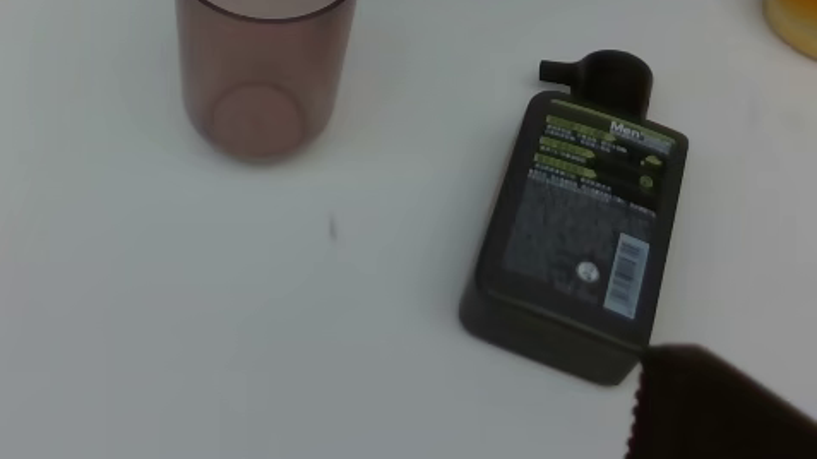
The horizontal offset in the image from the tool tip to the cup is 0.6 cm to the left.
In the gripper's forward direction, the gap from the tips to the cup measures 23.8 cm.
